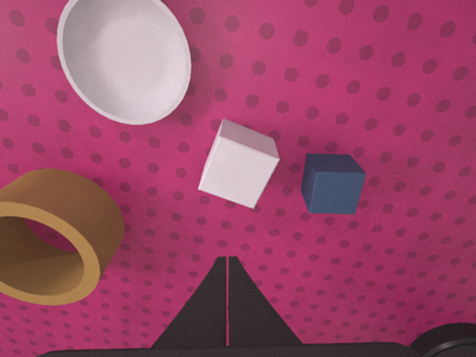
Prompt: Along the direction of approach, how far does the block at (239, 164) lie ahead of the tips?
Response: 0.041 m

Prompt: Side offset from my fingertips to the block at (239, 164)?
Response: 0.008 m to the right

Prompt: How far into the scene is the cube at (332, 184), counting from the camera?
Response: 0.182 m

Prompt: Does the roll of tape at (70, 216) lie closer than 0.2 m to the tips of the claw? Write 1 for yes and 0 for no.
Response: 1

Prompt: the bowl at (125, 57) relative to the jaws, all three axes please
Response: 0.063 m to the left, 0.095 m up and 0.082 m forward

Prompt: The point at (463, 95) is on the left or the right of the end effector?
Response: right

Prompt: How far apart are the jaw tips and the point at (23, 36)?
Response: 0.188 m

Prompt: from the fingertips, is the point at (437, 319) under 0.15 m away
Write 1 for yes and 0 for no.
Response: 0

